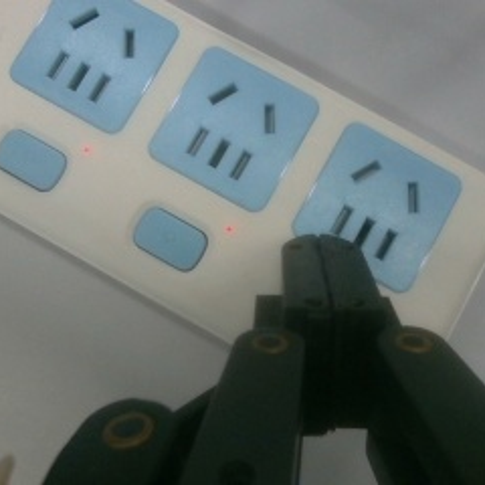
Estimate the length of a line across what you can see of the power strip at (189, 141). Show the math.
Physical size ≈ 7.0 cm
Endpoints: (117, 277), (242, 44)
Size in pixels = √((242 - 117)² + (277 - 44)²) = 264 px
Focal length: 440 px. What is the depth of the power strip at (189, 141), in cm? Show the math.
Distance = focal length · physical size / size in pixels = 440 · 7.0 / 264 = 11.7 cm
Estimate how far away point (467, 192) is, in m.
0.115
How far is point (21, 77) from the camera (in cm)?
11.5
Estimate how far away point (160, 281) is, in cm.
11.2
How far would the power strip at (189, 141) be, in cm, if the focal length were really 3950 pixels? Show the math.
Distance = focal length · physical size / size in pixels = 3950 · 7.0 / 264 = 104.7 cm
